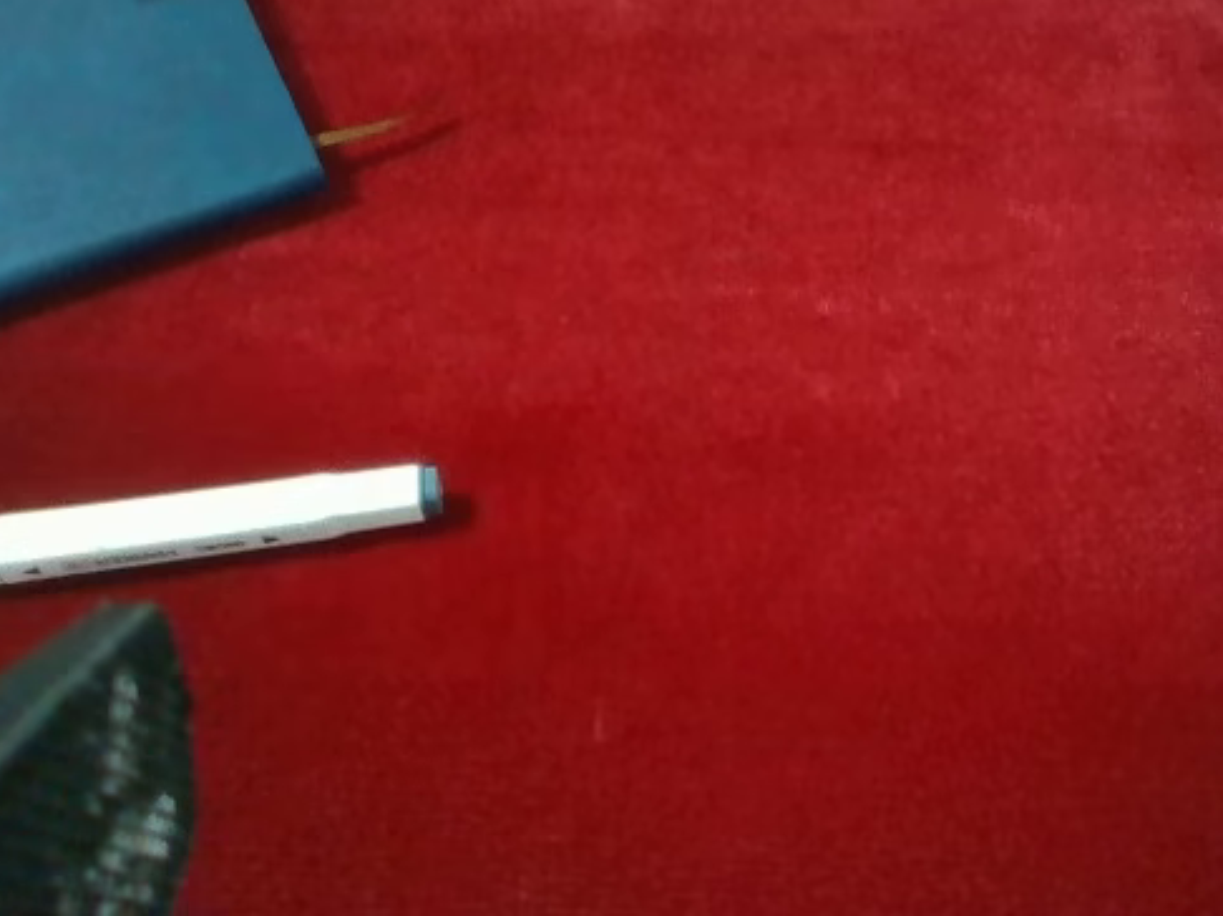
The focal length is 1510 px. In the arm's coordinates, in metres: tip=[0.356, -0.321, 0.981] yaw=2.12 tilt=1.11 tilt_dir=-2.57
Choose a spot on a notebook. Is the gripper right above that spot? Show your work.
Notebook: pixel (99, 109)
Going straight down, the gripper lands: below the image
Offset right in the image ≈ -0.215 m
Offset up in the image ≈ 0.331 m
Image right, in the arm's axes = (cos(yaw), sin(yaw)) = (cos(2.12), sin(2.12)) = (-0.522, 0.853)
Image up, in the arm's axes = (-sin(yaw), cos(yaw)) = (-0.853, -0.522)
Move = offset right · image right + offset up · image up = -0.215 · (-0.522, 0.853) + 0.331 · (-0.853, -0.522) = (-0.170, -0.356) m
Goal = tip + move = (0.356, -0.321) + (-0.170, -0.356) = (0.186, -0.677) m
Length of the move = √((-0.170)² + (-0.356)²) = 0.395 m
Lined up (within 0.02 m)? 0.395 ≥ 0.02, so no
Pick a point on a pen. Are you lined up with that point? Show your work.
Pen: pixel (71, 539)
Going straight down, the gripper lands: below the image
Offset right in the image ≈ -0.184 m
Offset up in the image ≈ 0.167 m
Image right, in the arm's axes = (cos(yaw), sin(yaw)) = (cos(2.12), sin(2.12)) = (-0.522, 0.853)
Image up, in the arm's axes = (-sin(yaw), cos(yaw)) = (-0.853, -0.522)
Move = offset right · image right + offset up · image up = -0.184 · (-0.522, 0.853) + 0.167 · (-0.853, -0.522) = (-0.046, -0.244) m
Goal = tip + move = (0.356, -0.321) + (-0.046, -0.244) = (0.310, -0.565) m
Length of the move = √((-0.046)² + (-0.244)²) = 0.248 m
Lined up (within 0.02 m)? 0.248 ≥ 0.02, so no
